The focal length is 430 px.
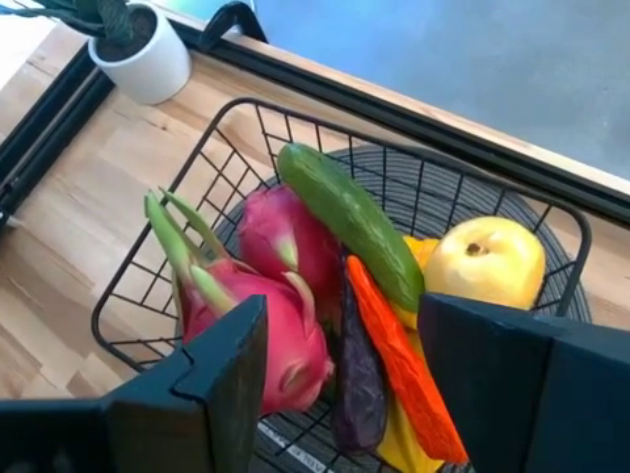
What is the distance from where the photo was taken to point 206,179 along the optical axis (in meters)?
0.494

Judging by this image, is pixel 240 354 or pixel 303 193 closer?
pixel 240 354

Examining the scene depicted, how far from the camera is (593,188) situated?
376 millimetres

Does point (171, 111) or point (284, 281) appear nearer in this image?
point (284, 281)

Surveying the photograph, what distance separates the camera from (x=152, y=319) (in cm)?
44.2

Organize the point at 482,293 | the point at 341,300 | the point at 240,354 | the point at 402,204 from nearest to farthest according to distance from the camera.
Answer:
the point at 240,354, the point at 482,293, the point at 341,300, the point at 402,204

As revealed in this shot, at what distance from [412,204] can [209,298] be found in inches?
9.33

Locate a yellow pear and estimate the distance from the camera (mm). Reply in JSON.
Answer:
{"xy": [482, 260], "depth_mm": 265}

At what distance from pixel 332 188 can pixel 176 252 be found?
0.409ft

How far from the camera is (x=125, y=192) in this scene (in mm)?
511

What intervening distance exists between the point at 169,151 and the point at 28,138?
0.708 feet

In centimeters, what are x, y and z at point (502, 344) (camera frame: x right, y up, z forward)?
(3.1, -1.8, 7.1)

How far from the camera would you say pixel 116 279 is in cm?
32.9

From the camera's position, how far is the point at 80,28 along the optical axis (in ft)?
1.499

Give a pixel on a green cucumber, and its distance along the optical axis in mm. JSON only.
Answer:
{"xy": [353, 224], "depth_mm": 313}

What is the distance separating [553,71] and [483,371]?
66.72 inches

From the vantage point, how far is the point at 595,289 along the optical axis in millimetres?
363

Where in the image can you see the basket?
(160, 281)

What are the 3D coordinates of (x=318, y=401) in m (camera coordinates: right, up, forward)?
(0.003, -0.147, 0.377)

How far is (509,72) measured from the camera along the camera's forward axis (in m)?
1.488
